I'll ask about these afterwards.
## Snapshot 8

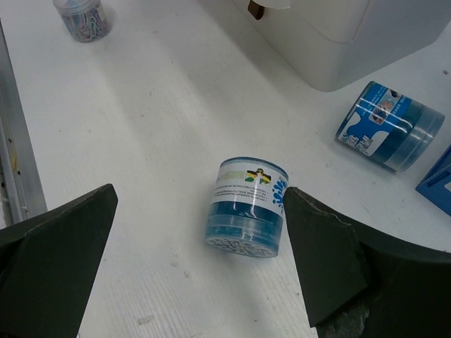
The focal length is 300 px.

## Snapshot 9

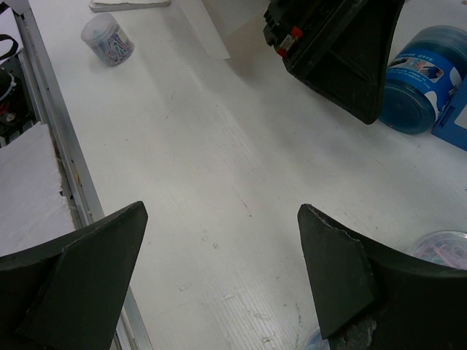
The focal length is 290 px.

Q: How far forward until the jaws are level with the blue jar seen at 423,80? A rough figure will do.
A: 0.13 m.
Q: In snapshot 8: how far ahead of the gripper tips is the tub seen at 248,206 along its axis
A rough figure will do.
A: 0.04 m.
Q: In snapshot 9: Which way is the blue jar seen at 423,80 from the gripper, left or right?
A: Right.
